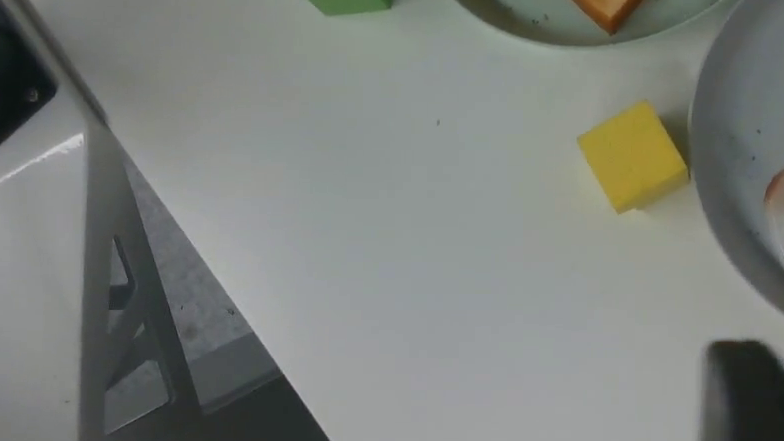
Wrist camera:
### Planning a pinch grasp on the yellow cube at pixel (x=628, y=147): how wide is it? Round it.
Close to 0.03 meters.

